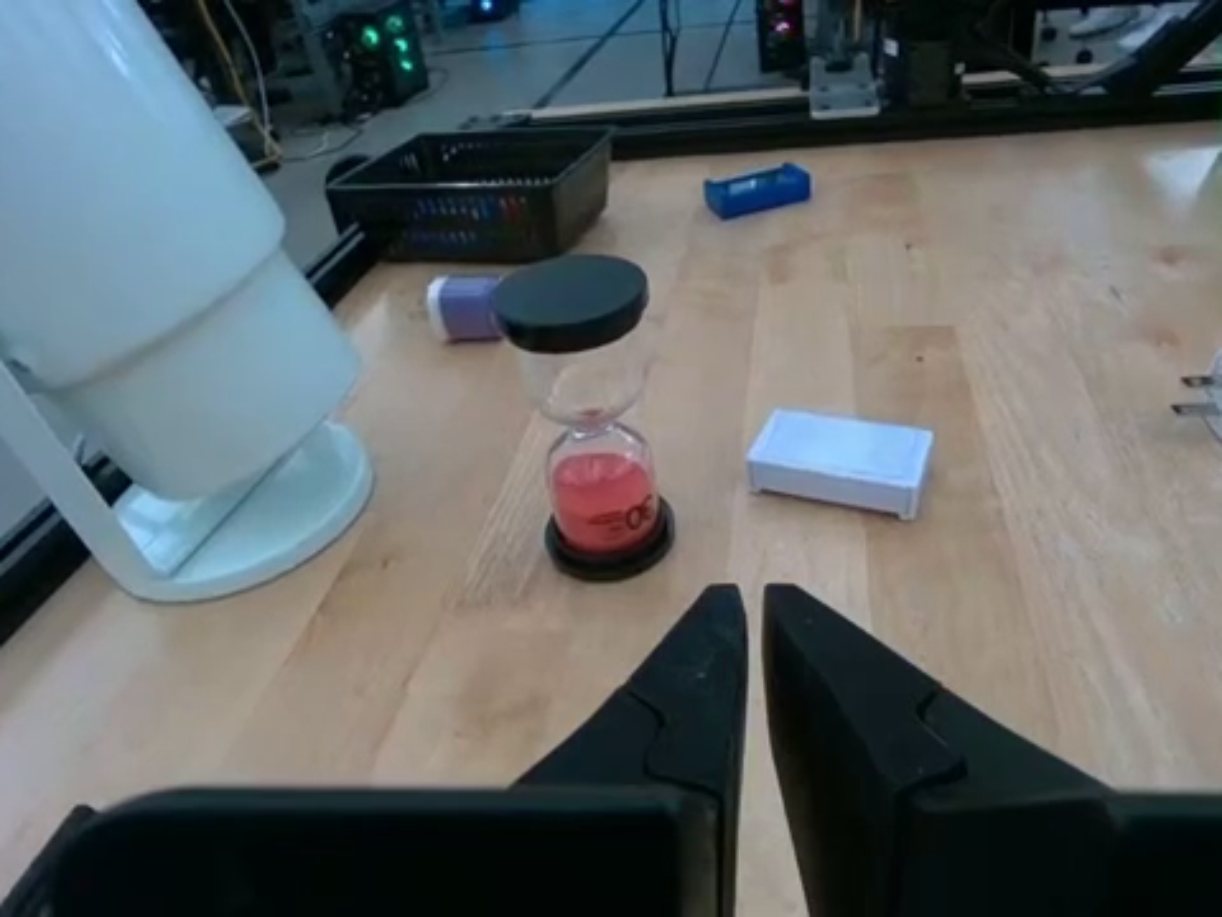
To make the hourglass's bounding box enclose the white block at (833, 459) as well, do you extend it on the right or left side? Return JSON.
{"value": "right"}
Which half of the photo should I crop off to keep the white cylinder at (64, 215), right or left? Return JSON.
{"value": "right"}
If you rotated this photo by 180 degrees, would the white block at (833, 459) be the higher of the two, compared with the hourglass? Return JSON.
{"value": "yes"}
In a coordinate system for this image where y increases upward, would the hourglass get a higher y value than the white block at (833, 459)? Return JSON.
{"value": "yes"}
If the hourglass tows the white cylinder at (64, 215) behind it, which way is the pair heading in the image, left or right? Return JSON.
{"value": "right"}
